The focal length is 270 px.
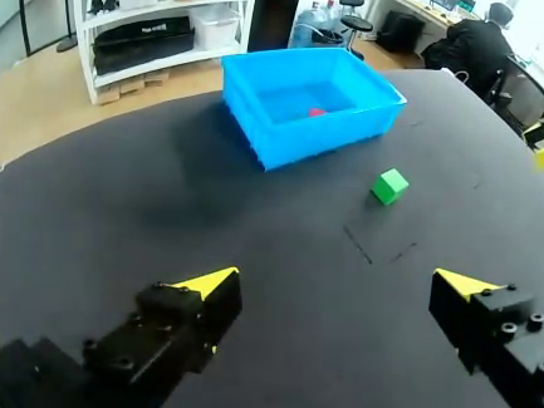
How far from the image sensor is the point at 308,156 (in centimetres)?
33.2

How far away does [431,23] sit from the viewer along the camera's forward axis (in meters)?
2.019

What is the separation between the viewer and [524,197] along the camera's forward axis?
34.8cm

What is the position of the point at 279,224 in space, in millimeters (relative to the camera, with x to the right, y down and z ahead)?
(8, 21, 278)

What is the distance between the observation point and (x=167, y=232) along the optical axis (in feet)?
0.853

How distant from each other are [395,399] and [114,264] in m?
0.296

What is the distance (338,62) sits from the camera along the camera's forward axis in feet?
1.346

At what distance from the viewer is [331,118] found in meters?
0.282

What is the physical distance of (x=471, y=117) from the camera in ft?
1.586

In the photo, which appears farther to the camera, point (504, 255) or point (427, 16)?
point (427, 16)

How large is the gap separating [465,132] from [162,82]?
1.753 meters

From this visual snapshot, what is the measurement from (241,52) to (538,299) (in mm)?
2007

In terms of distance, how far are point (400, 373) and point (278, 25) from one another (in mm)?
2161

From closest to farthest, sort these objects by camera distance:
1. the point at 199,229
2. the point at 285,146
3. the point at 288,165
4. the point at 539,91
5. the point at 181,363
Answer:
1. the point at 181,363
2. the point at 199,229
3. the point at 285,146
4. the point at 288,165
5. the point at 539,91

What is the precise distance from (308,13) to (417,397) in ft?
7.695

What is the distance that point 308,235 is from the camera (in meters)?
0.273

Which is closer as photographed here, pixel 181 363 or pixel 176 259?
pixel 181 363

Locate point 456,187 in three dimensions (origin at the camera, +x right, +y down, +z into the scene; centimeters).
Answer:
(28.4, -2.0, 33.8)

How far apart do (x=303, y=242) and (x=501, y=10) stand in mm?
2111

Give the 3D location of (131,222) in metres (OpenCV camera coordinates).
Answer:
(-0.155, 0.023, 0.259)

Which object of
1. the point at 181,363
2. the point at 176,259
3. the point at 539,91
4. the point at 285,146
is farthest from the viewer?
the point at 539,91

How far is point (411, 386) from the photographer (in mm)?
186

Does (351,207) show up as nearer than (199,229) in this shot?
No
